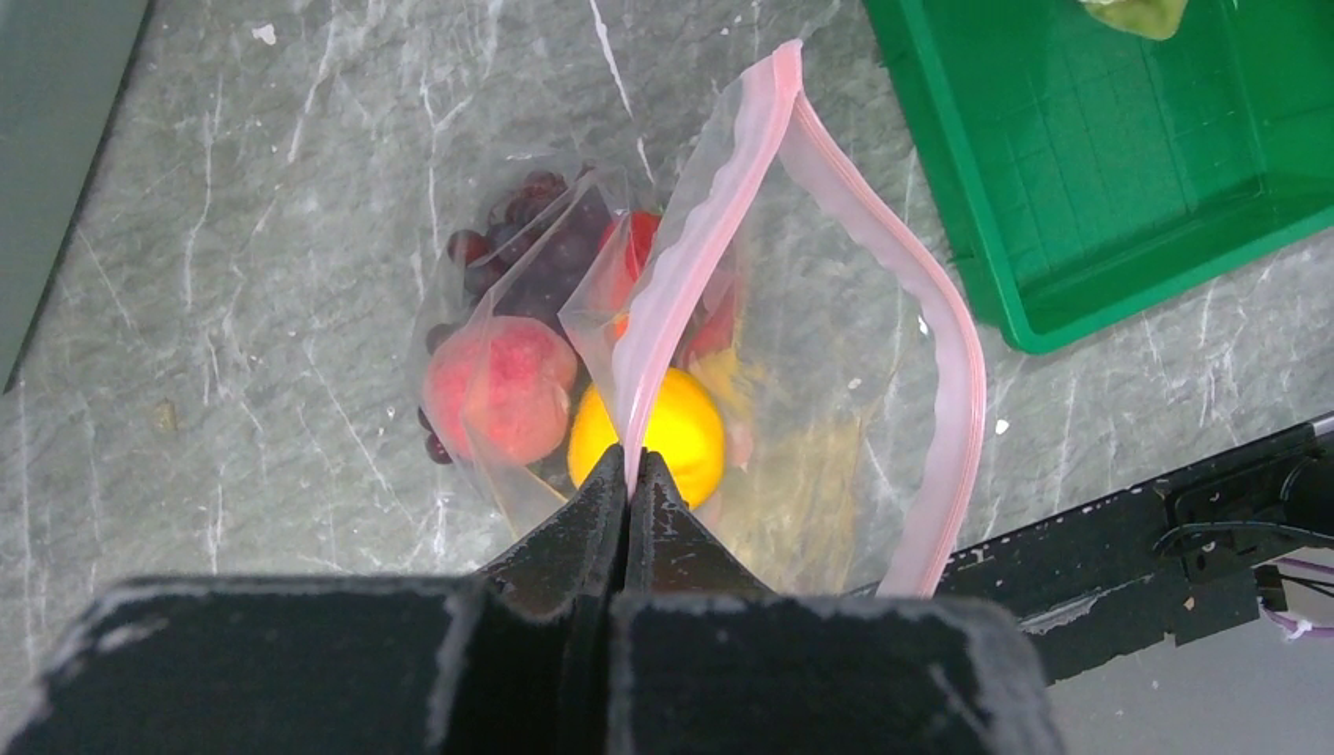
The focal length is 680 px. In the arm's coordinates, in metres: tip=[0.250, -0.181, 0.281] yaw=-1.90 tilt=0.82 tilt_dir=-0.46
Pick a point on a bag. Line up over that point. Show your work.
Bag: pixel (785, 252)
Spot straight below the gripper: (596, 377)
Gap right in the picture ≈ 0.116 m
Gap up in the picture ≈ 0.079 m
Picture right, in the arm's axes = (cos(yaw), sin(yaw)) = (cos(-1.90), sin(-1.90)) = (-0.323, -0.946)
Picture up, in the arm's axes = (-sin(yaw), cos(yaw)) = (0.946, -0.323)
Move = gap right * picture right + gap up * picture up = 0.116 * (-0.323, -0.946) + 0.079 * (0.946, -0.323) = (0.037, -0.135) m
Goal = tip + move = (0.250, -0.181) + (0.037, -0.135) = (0.287, -0.316) m
Length of the move = sqrt(0.037^2 + (-0.135)^2) = 0.140 m
Lined up before moving (within 0.02 m)? 0.140 >= 0.02, so no
